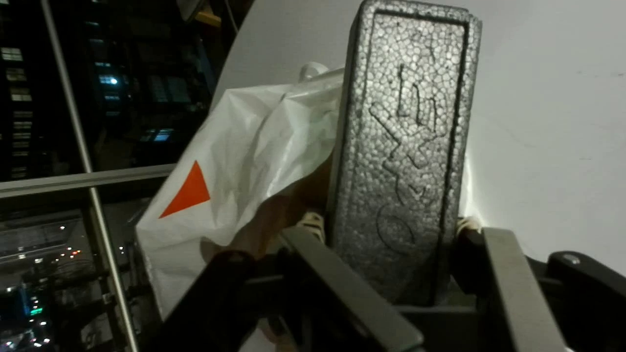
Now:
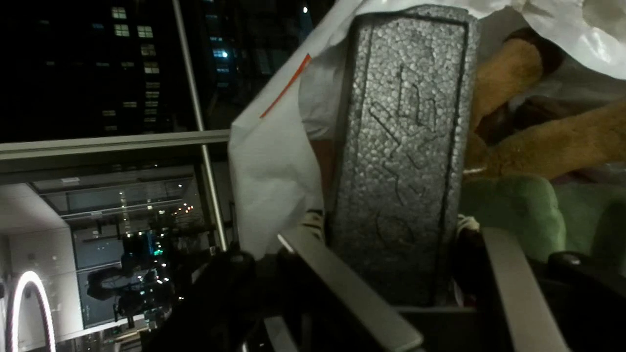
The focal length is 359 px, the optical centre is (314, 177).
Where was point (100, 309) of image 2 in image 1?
out of view
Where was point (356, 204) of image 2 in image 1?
moved
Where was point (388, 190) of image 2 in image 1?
moved
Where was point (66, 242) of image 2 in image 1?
out of view
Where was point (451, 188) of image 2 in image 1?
moved
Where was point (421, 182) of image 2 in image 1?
moved
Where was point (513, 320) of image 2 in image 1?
on the gripper
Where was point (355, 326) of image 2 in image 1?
on the gripper
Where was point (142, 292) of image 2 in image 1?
out of view
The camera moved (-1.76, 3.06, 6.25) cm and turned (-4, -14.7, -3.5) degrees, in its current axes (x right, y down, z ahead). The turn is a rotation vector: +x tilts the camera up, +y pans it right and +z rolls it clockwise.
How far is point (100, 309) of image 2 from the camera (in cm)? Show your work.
Same point in image 1: out of view, so can't triangulate
Depth by eye ≈ 396.6 cm
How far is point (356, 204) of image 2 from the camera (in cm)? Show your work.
Same point in image 1: it moved, so can't triangulate
Depth by eye ≈ 13.0 cm
